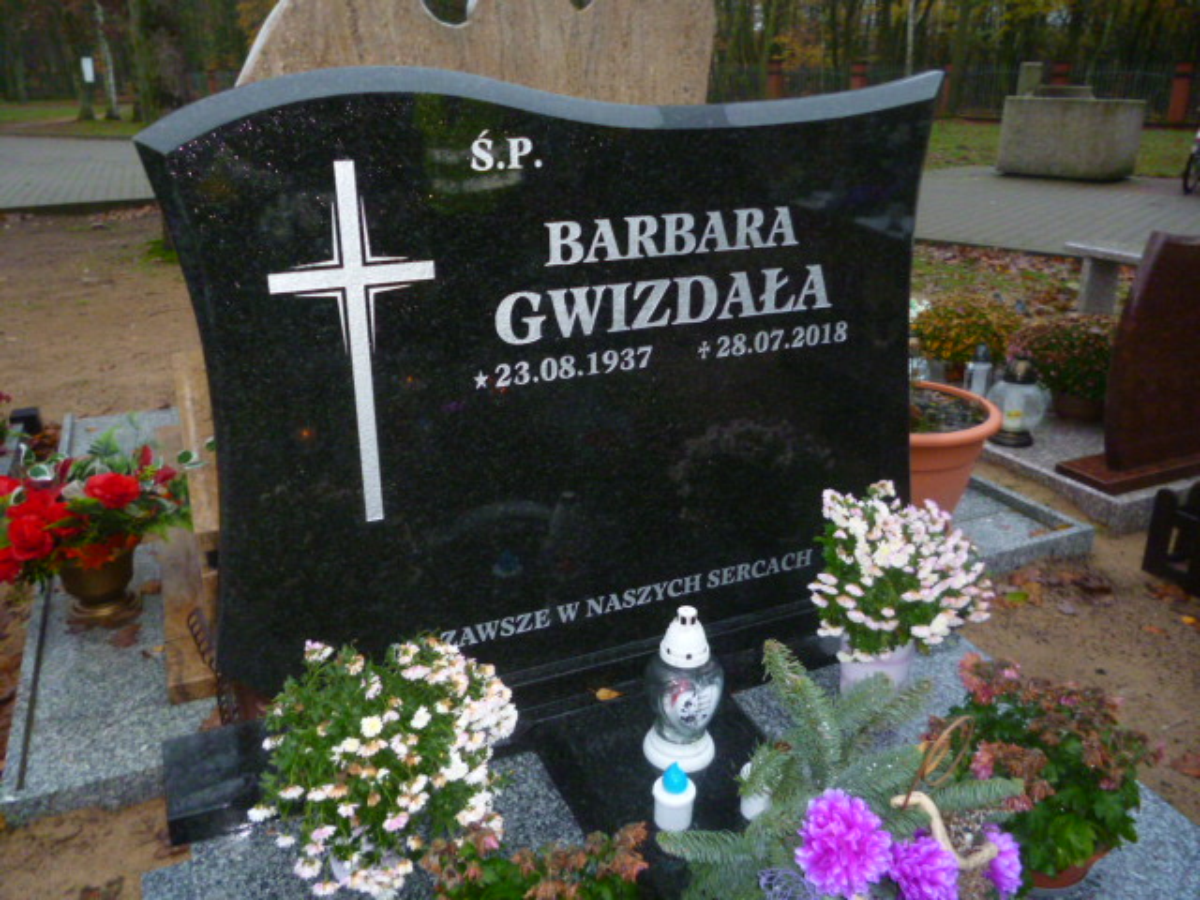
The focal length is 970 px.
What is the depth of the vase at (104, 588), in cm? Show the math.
Endpoints: (60, 582), (134, 563)
True size ≈ 13.5 cm
Size in the image = √((134 − 60)² + (582 − 563)²) = 76 px
Distance = focal length × true size ÷ size in the image = 970 × 13.5 ÷ 76 = 172.3 cm
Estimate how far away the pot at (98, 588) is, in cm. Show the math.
Endpoints: (60, 582), (134, 563)
True size ≈ 13.5 cm
Size in the image = √((134 − 60)² + (582 − 563)²) = 76 px
Distance = focal length × true size ÷ size in the image = 970 × 13.5 ÷ 76 = 172.3 cm
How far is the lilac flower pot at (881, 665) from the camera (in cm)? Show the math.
Endpoints: (839, 668), (912, 665)
True size ≈ 10.8 cm
Size in the image = √((912 − 839)² + (668 − 665)²) = 73 px
Distance = focal length × true size ÷ size in the image = 970 × 10.8 ÷ 73 = 143.5 cm
